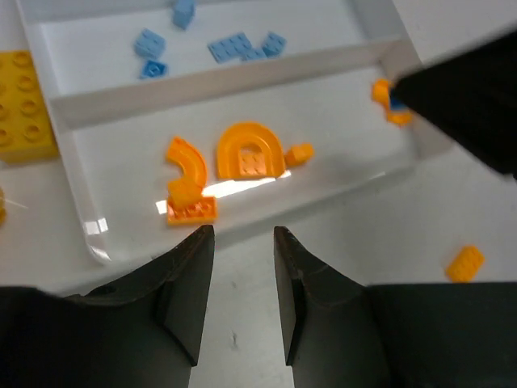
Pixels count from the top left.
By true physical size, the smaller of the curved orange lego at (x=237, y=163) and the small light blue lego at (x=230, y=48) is the small light blue lego.
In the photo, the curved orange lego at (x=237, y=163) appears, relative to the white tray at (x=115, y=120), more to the right.
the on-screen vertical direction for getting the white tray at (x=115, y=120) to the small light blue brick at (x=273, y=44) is up
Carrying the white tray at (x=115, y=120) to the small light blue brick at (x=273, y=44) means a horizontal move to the right in the frame.
